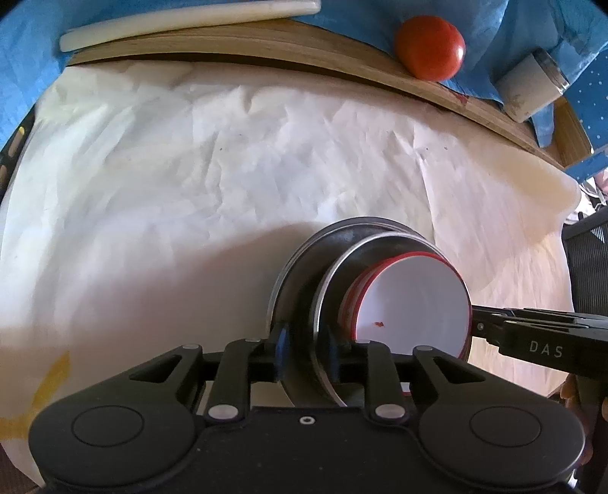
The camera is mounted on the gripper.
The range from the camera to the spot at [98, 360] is 151 mm.
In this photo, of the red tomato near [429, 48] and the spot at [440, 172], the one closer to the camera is the red tomato near [429, 48].
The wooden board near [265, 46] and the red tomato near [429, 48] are 142 mm apart.
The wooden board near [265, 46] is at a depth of 184 mm.
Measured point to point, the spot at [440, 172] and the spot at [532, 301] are 220 mm apart.
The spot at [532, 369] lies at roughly 263 mm from the camera.
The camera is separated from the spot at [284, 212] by 222 mm.
